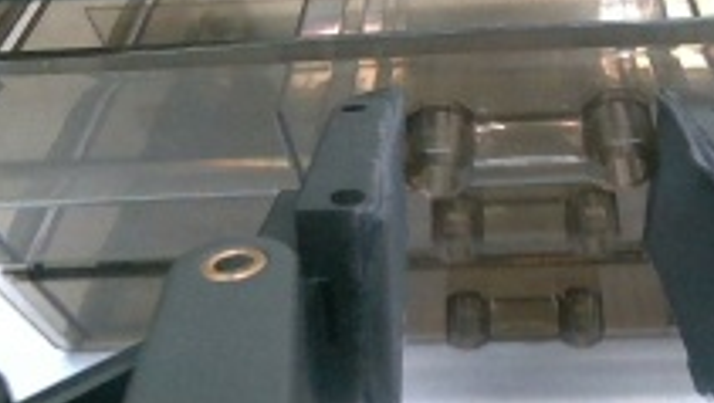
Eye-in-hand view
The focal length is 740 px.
Which lies at the greater depth: the latch at (519, 221) or the point at (492, 66)? Use a full sentence. Checking the latch at (519, 221) against the point at (492, 66), the farther from the camera turns out to be the latch at (519, 221).
the point at (167, 336) or the point at (174, 66) nearer to camera
Use a full sentence. Checking the point at (167, 336) against the point at (174, 66), the one with less depth is the point at (167, 336).
Tell me how far into the scene the point at (49, 181) sits, measured from the camera. Give it in inches. Roughly is fine. Use a full sentence. The estimated depth of the point at (49, 181) from the camera is 5 in.
Less than 4.4 in from the camera: is that where the point at (373, 279) is? Reply YES or NO. YES.
How far does the point at (451, 238) lie from the point of view of this shot (inches)? Roughly is fine. Use a full sentence. The z-distance from the camera to the point at (451, 238) is 5 in.
From this vantage point, how far off is the point at (360, 306) (inches)? Roughly is fine. Use a full sentence. In this image, the depth of the point at (360, 306) is roughly 3 in.
Checking: how far is the latch at (519, 221) from the point at (373, 279) (inches)? Roughly is fine. Use a full sentence. From the latch at (519, 221) to the point at (373, 279) it is 2 in.
